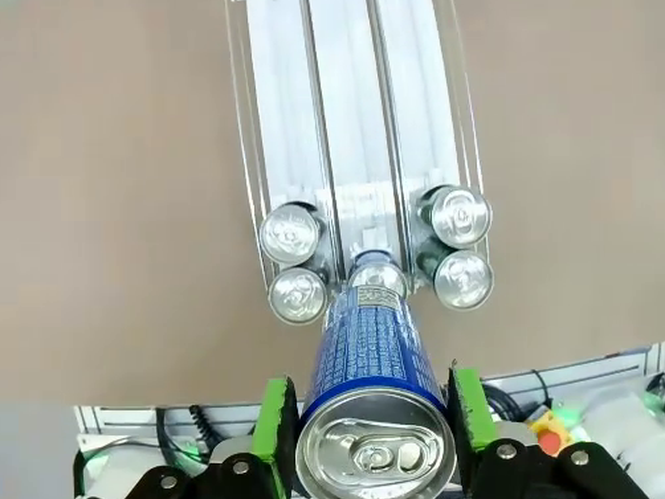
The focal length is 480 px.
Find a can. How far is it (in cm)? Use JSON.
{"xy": [459, 273], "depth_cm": 39.5}
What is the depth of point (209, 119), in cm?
52.3
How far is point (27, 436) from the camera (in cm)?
154.5
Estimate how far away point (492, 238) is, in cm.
53.2
